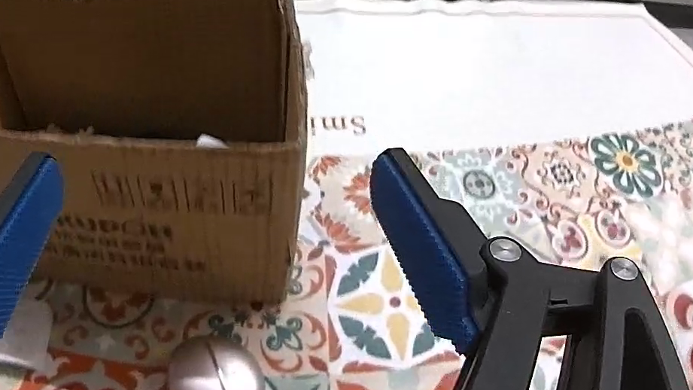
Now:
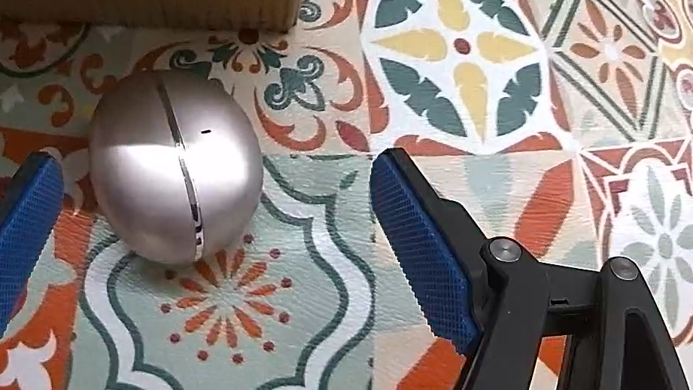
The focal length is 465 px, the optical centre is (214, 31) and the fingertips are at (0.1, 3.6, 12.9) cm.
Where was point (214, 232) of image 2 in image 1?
out of view
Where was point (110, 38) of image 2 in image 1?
[169, 306]
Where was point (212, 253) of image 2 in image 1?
out of view
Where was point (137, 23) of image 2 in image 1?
[185, 298]
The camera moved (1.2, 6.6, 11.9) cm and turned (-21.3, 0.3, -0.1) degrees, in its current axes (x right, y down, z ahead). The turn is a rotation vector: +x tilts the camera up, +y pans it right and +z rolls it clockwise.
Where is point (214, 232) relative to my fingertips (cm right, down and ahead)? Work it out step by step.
In image 1: out of view, so can't triangulate
Estimated depth ≈ 11.7 cm
Right of the camera ≈ 0.0 cm
Down from the camera ≈ 5.4 cm
Offset = (right, down, depth) - fingertips = (0.0, 5.4, 11.7) - (0.1, 3.6, 12.9) = (-0.1, 1.8, -1.2) cm
Would closing now pinch that exact spot? maybe
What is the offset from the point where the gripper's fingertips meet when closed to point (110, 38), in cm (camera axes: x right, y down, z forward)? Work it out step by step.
In image 1: (169, 306)
Lens distortion: too large to triangulate
Estimated depth ≈ 18.6 cm
Right of the camera = (x - centre x) * depth / focal length = (110 - 214) * 18.6 / 465 = -4.2 cm
Down from the camera = (y - centre y) * depth / focal length = (38 - 31) * 18.6 / 465 = 0.3 cm
Offset = (right, down, depth) - fingertips = (-4.2, 0.3, 18.6) - (0.1, 3.6, 12.9) = (-4.3, -3.3, 5.7) cm
Would closing now pinch that exact spot? no
